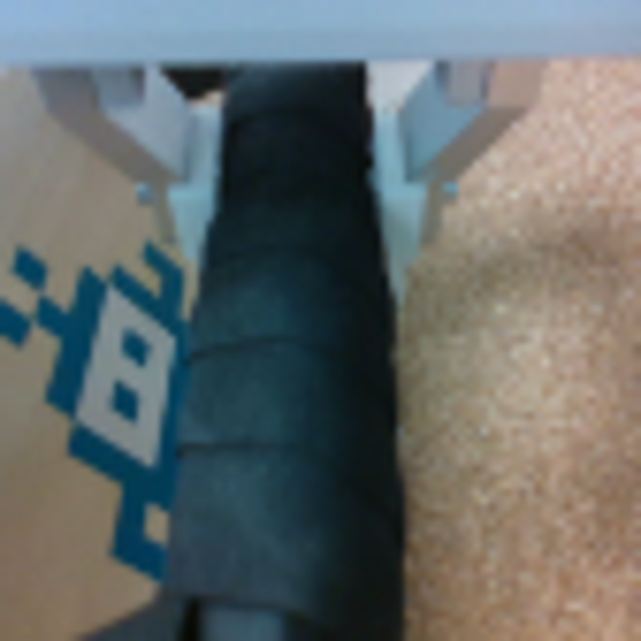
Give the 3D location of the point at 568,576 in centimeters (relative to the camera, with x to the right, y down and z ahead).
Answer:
(6.7, 7.1, 22.5)

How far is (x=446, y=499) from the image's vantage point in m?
0.261

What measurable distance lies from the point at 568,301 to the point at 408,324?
65 millimetres

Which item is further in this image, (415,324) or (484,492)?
(415,324)

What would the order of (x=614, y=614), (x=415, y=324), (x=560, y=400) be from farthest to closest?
(x=415, y=324), (x=560, y=400), (x=614, y=614)

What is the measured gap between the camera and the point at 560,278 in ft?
0.933

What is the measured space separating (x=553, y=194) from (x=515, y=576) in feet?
0.483

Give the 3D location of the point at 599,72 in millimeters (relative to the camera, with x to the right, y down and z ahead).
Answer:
(111, -102, 332)

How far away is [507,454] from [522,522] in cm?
2.4

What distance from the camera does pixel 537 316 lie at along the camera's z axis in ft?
0.922

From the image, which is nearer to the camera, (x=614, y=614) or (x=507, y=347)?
(x=614, y=614)

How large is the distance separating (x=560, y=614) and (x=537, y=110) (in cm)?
21.0

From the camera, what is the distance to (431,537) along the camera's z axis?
10.12 inches

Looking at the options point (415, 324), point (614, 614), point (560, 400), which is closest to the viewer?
point (614, 614)

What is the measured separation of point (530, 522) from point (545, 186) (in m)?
0.136

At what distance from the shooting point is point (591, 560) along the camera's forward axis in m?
0.224

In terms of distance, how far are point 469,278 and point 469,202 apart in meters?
0.042

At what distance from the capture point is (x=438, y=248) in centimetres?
33.0

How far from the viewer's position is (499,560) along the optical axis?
0.785 ft

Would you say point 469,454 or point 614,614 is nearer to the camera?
point 614,614

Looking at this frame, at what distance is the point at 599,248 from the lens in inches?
11.09

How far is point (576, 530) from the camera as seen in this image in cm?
23.1

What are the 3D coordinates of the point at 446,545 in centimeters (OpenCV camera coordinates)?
(3.7, 7.0, 25.2)
